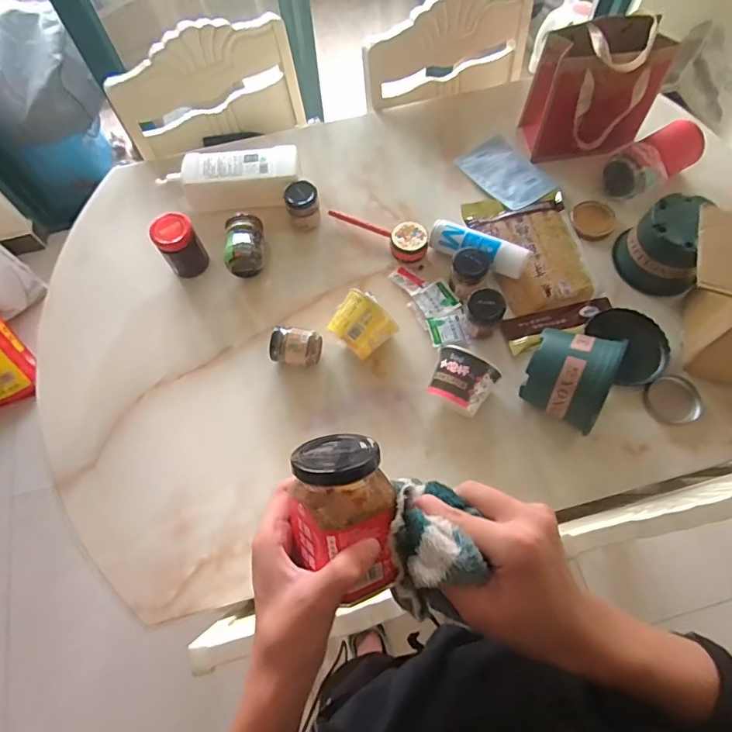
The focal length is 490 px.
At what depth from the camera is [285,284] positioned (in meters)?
0.84

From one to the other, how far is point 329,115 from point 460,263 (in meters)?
2.05

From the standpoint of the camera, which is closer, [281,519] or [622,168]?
[281,519]

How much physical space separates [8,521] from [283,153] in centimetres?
134.2

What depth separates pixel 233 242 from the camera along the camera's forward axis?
2.686 ft

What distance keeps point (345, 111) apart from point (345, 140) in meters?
1.73

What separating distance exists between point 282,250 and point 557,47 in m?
0.56

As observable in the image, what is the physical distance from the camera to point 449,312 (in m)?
0.81

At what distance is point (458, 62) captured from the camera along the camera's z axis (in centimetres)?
101.2

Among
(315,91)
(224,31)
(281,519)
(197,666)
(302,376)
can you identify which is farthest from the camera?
(315,91)

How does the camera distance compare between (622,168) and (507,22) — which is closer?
(622,168)

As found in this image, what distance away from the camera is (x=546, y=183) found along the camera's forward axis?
88.0 cm

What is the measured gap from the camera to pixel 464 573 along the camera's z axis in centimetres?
28.4

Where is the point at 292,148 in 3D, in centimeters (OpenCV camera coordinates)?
(-12.9, -38.4, 85.7)

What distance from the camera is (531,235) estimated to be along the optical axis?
2.746 ft

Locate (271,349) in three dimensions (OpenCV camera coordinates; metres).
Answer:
(-0.145, -0.026, 0.748)

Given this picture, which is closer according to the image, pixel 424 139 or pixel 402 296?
pixel 402 296

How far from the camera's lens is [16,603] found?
4.421 ft

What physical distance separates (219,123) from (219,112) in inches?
0.92

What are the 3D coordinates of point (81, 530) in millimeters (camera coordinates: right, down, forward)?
(-405, 234, 692)

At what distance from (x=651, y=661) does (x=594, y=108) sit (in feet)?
2.70

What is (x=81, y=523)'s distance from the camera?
695 mm

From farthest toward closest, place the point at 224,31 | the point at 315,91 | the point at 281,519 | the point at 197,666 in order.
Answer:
1. the point at 315,91
2. the point at 224,31
3. the point at 197,666
4. the point at 281,519
